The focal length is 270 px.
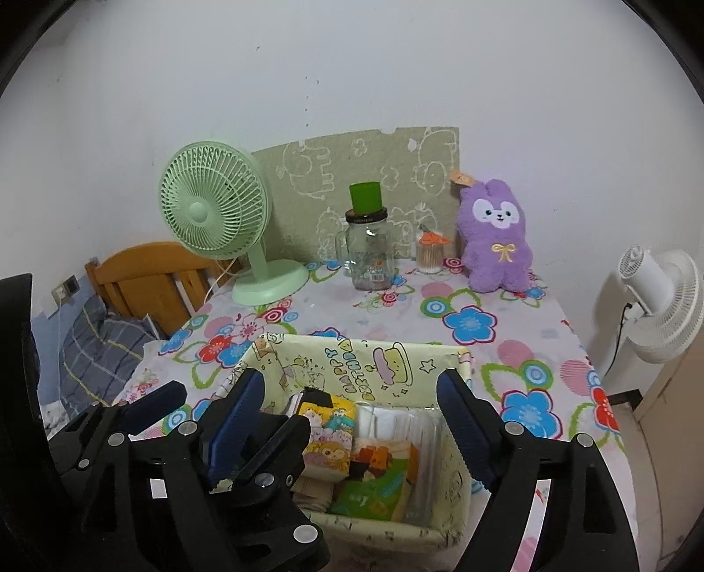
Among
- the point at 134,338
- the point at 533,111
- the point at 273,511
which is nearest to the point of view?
the point at 273,511

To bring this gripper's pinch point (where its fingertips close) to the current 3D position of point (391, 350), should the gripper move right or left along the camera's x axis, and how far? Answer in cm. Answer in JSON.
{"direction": "right", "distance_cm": 3.3}

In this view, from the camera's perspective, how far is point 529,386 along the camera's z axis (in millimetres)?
256

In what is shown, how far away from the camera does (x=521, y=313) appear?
36.7 centimetres

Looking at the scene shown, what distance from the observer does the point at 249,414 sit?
0.312 ft

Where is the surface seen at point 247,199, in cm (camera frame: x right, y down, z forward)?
(-15.6, -15.5, 36.9)

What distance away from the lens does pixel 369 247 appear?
1.440 feet

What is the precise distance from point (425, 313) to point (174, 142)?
0.734 meters

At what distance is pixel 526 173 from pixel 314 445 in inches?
23.25

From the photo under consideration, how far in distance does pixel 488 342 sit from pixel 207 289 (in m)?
0.744

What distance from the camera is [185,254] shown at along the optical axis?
2.165 ft

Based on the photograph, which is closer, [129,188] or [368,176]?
[368,176]

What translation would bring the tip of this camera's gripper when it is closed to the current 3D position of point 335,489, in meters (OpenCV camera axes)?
(-0.013, 0.108, 0.044)

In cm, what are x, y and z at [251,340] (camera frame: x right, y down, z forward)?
(-15.8, 6.2, 41.3)

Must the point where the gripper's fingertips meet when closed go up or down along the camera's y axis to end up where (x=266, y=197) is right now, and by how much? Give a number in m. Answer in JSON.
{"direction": "up", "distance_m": 0.196}

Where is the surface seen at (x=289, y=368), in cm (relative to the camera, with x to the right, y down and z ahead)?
(-6.2, 6.9, 26.7)

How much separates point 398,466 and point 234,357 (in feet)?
0.984

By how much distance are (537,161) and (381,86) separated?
34.8 cm

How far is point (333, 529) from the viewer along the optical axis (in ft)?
0.339

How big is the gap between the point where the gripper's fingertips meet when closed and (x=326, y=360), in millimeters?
117

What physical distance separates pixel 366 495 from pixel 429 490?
2.16 inches

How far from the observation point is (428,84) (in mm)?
377

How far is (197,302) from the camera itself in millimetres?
756

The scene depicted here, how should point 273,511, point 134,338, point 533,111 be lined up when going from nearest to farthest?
1. point 273,511
2. point 533,111
3. point 134,338

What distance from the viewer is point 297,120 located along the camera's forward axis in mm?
463

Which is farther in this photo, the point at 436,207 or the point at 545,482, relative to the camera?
the point at 436,207

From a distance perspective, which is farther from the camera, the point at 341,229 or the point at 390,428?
the point at 341,229
